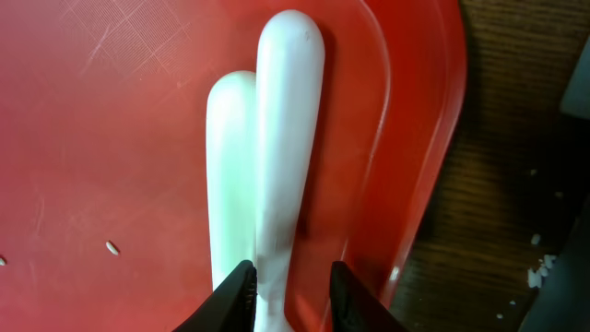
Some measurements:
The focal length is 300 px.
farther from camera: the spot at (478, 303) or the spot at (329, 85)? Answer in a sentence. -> From the camera's viewpoint, the farther of the spot at (478, 303) and the spot at (329, 85) is the spot at (478, 303).
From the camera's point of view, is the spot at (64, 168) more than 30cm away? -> Nope.
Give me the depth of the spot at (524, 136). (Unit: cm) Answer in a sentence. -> In this image, the depth of the spot at (524, 136) is roughly 9.0cm.
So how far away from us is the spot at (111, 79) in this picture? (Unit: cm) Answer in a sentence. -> In camera coordinates, the spot at (111, 79) has a depth of 9.6cm.
